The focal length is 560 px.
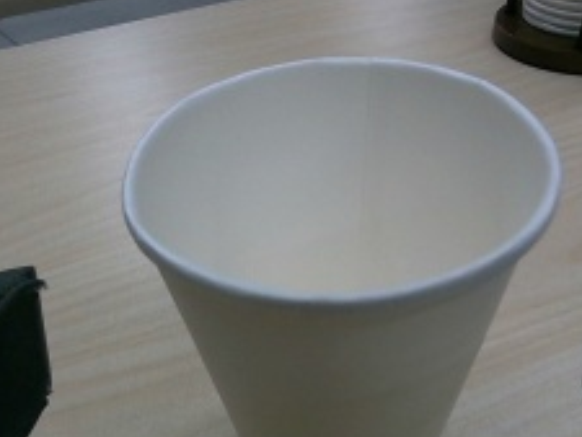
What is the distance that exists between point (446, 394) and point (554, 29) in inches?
11.27

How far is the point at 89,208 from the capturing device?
0.784 ft

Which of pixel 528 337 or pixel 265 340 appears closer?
pixel 265 340

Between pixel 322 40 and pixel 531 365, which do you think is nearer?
pixel 531 365

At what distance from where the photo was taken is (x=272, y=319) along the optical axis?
0.079 m

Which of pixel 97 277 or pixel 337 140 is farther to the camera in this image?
pixel 97 277

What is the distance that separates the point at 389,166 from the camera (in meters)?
0.138

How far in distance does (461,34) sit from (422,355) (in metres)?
0.324

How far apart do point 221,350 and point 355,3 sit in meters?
0.379

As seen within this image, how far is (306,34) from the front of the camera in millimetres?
380

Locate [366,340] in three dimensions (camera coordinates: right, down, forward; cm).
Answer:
(1.1, 1.7, 8.0)

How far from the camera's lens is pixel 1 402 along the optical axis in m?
0.073

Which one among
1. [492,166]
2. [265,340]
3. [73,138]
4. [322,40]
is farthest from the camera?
[322,40]

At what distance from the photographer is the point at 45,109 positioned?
31.7 cm

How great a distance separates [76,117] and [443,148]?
239 millimetres

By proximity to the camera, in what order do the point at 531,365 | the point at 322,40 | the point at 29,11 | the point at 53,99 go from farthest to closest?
the point at 29,11 > the point at 322,40 > the point at 53,99 > the point at 531,365

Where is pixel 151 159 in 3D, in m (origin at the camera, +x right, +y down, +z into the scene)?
(-0.027, -0.011, 0.108)

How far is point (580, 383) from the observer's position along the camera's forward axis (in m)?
0.159

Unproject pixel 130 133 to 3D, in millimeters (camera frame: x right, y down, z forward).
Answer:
(-83, -44, 289)

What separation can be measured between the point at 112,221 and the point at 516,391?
16.3 cm

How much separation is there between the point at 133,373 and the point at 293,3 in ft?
1.113

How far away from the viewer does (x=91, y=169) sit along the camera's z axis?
10.40 inches

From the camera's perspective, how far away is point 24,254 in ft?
0.710
